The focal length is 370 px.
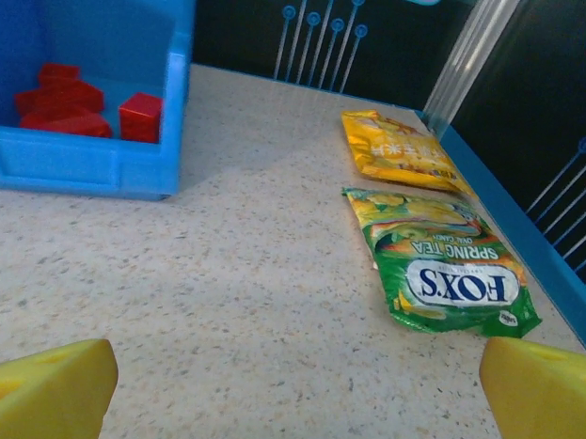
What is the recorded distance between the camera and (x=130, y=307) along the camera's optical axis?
8.52 inches

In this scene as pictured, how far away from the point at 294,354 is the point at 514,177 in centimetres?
40.2

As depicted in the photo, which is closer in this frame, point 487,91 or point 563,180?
point 563,180

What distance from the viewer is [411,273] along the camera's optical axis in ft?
0.85

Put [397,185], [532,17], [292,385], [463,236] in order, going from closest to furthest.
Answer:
[292,385]
[463,236]
[397,185]
[532,17]

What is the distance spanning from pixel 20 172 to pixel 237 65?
40.5 centimetres

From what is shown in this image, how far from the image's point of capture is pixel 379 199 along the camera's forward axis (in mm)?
328

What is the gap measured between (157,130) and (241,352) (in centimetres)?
21.8

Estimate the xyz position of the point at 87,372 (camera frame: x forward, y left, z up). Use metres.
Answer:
(0.081, 0.046, -0.034)

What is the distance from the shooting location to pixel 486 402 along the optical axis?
22.7 cm

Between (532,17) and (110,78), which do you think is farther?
(532,17)

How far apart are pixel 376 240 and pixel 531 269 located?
8.91 inches

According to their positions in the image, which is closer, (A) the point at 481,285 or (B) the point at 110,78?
(A) the point at 481,285

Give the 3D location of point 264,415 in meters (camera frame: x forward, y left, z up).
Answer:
(0.189, 0.015, -0.102)

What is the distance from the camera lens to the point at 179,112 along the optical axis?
0.788 ft

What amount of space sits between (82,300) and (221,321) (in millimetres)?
82

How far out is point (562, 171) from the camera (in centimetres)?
40.6

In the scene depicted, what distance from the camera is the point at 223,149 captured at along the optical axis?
370 millimetres

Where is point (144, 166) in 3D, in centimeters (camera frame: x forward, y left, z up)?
(24.2, 9.8, 3.5)

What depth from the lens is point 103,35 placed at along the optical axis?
0.38 m

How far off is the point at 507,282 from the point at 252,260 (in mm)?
194

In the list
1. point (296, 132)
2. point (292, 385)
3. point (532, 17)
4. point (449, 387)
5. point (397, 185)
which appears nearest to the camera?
point (292, 385)

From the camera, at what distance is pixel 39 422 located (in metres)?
0.07
